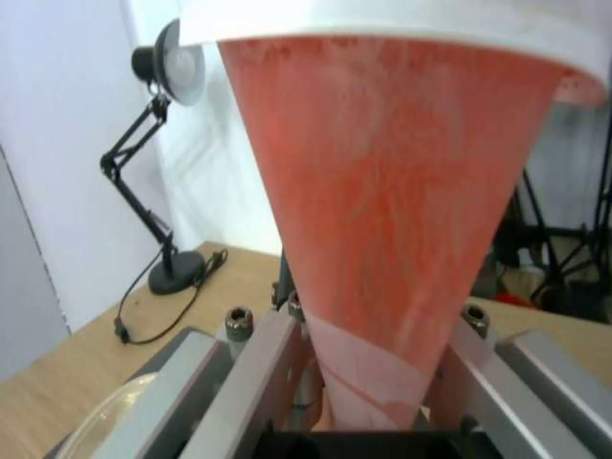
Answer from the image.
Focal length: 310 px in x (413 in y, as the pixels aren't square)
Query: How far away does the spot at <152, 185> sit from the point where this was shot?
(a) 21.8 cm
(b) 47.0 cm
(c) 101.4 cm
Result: c
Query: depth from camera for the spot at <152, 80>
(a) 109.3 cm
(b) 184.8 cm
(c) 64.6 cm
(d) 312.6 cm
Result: c
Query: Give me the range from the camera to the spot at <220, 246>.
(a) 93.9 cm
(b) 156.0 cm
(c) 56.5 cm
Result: a
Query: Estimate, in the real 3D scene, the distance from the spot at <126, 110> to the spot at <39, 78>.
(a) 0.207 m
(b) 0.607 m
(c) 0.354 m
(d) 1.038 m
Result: a
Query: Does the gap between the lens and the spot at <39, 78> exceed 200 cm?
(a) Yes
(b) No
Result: b
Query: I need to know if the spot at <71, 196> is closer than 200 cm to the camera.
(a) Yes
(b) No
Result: a
